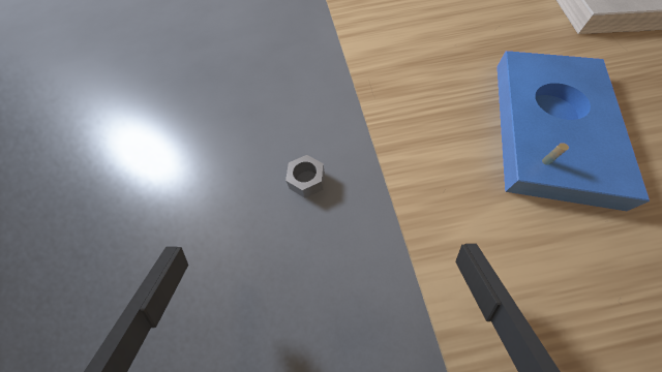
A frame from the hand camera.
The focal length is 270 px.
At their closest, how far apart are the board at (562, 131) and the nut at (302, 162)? 9.6 cm
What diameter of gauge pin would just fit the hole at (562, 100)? 2.8 cm
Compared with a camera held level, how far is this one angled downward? 62°
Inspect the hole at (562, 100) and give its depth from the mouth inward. 0.9 cm
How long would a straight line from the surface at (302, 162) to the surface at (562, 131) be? 13.8 cm
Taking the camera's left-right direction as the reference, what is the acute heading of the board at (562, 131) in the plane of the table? 77°
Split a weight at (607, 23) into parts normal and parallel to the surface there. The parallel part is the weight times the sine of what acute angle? 90°
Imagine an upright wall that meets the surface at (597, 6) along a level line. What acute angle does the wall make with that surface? 90°
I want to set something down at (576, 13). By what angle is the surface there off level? 90°
